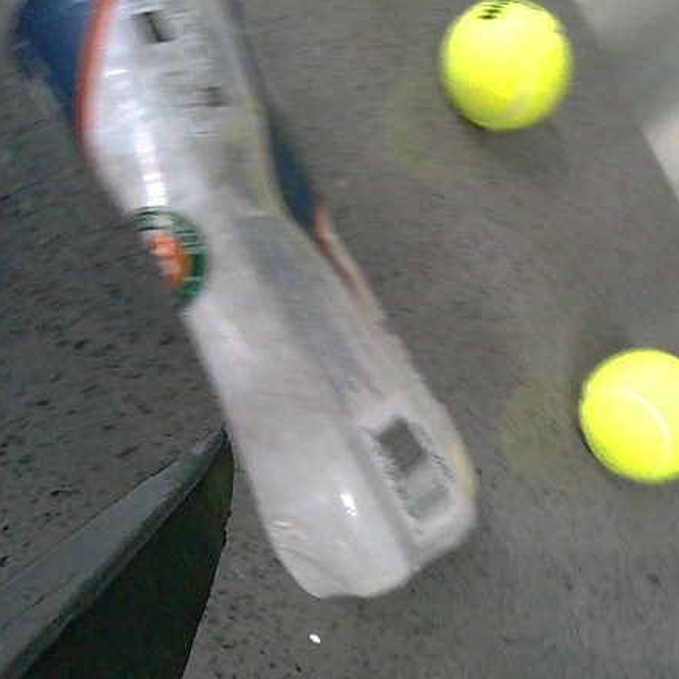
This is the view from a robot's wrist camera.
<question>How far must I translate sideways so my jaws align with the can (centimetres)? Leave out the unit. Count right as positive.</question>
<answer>-9.5</answer>
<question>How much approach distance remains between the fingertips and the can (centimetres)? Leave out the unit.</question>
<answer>11.3</answer>
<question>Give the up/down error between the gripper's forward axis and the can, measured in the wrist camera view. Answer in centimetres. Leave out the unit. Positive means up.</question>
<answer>+5.4</answer>
